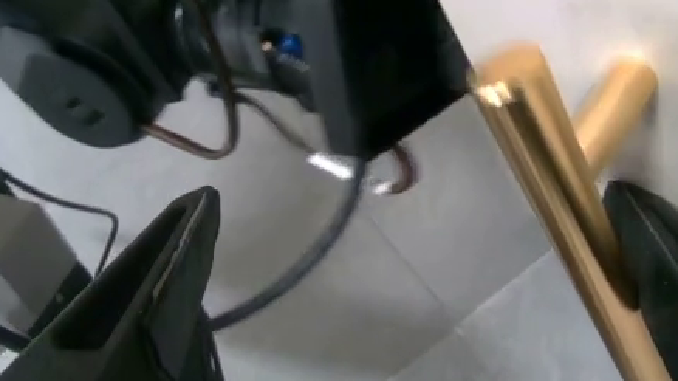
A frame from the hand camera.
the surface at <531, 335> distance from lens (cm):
76.8
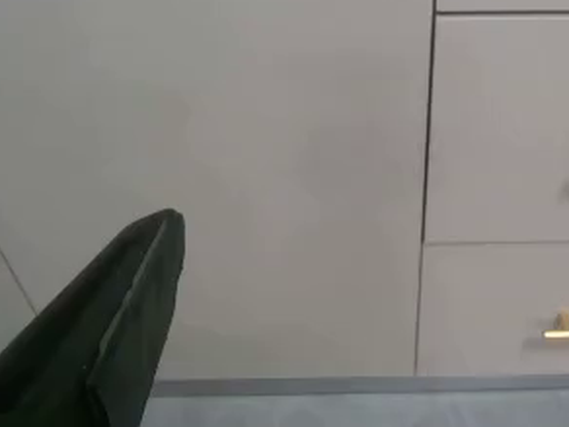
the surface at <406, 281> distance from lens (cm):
69.6
